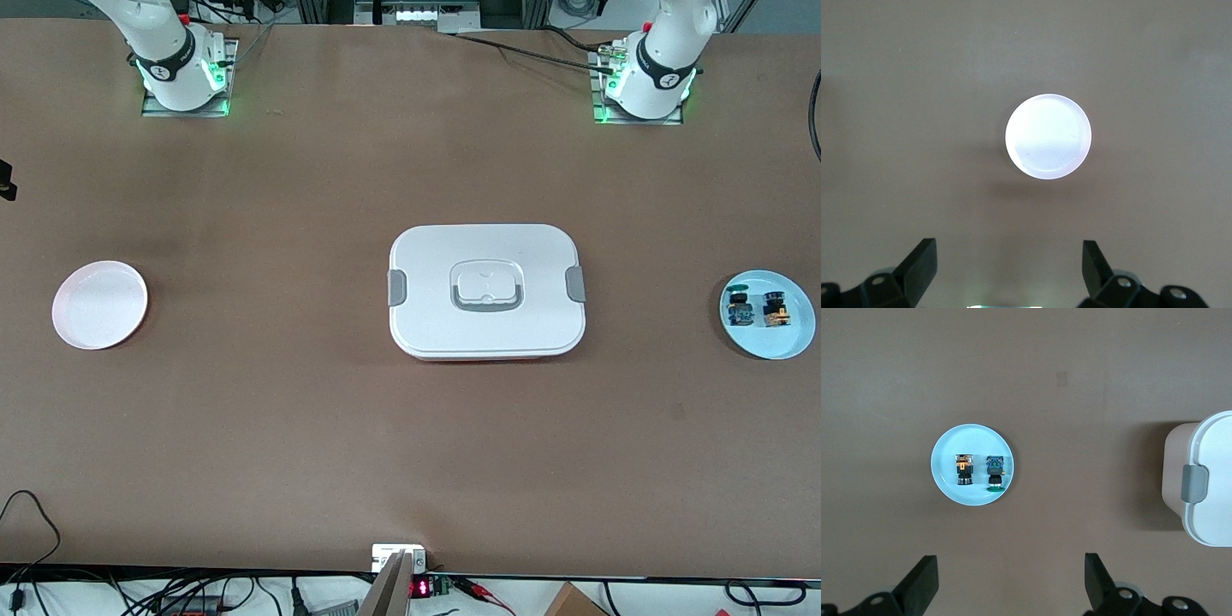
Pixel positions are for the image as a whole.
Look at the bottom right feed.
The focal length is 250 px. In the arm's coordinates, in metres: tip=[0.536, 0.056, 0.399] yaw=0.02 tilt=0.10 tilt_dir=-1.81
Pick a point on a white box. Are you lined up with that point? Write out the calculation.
White box: pixel (1214, 482)
Going straight down, the gripper lands at: (1028, 458)
Gap right in the picture ≈ 0.312 m
Gap up in the picture ≈ -0.021 m
Picture right, in the arm's axes = (cos(yaw), sin(yaw)) = (cos(0.02), sin(0.02)) = (1.000, 0.020)
Picture up, in the arm's axes = (-sin(yaw), cos(yaw)) = (-0.020, 1.000)
Move = gap right × picture right + gap up × picture up = 0.312 × (1.000, 0.020) + (-0.021) × (-0.020, 1.000) = (0.312, -0.015) m
Goal = tip + move = (0.536, 0.056) + (0.312, -0.015) = (0.848, 0.041) m
Distance to move = √(0.312² + (-0.015)²) = 0.312 m
Lined up (within 0.02 m)? 0.312 ≥ 0.02, so no
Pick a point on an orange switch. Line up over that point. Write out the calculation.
Orange switch: pixel (963, 468)
Going straight down, the gripper lands at: (1028, 458)
Gap right in the picture ≈ -0.137 m
Gap up in the picture ≈ -0.013 m
Picture right, in the arm's axes = (cos(yaw), sin(yaw)) = (cos(0.02), sin(0.02)) = (1.000, 0.020)
Picture up, in the arm's axes = (-sin(yaw), cos(yaw)) = (-0.020, 1.000)
Move = gap right × picture right + gap up × picture up = -0.137 × (1.000, 0.020) + (-0.013) × (-0.020, 1.000) = (-0.137, -0.016) m
Goal = tip + move = (0.536, 0.056) + (-0.137, -0.016) = (0.399, 0.040) m
Distance to move = √((-0.137)² + (-0.016)²) = 0.138 m
Already lined up (within 0.02 m)? 0.138 ≥ 0.02, so no
